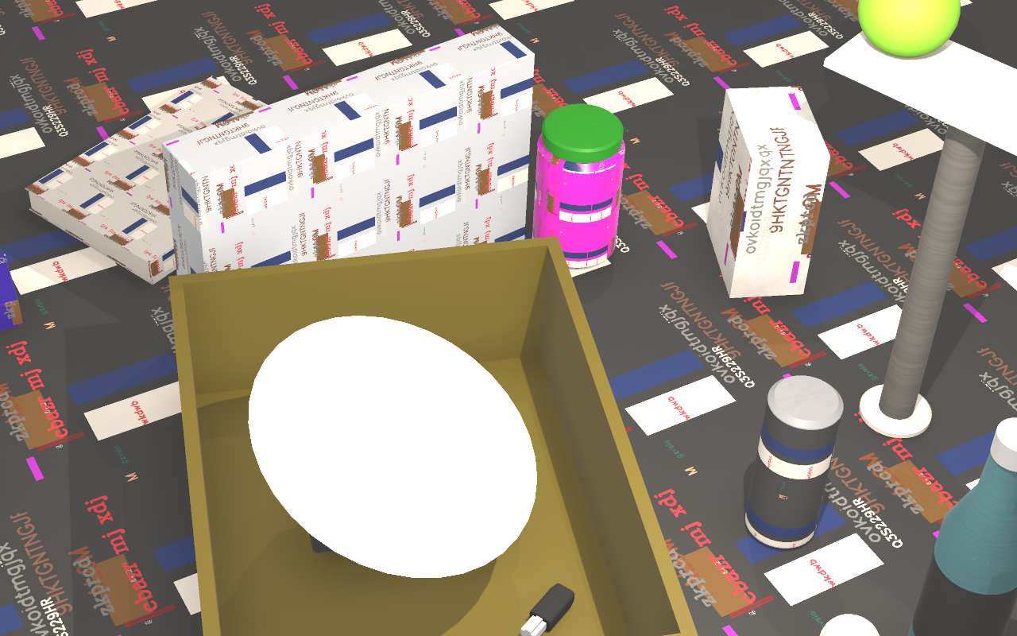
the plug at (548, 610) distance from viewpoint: 1.2 m.
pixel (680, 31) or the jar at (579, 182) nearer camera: The jar at (579, 182).
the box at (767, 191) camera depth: 1.4 m.
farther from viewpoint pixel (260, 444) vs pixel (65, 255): Pixel (65, 255).
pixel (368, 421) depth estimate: 1.2 m.
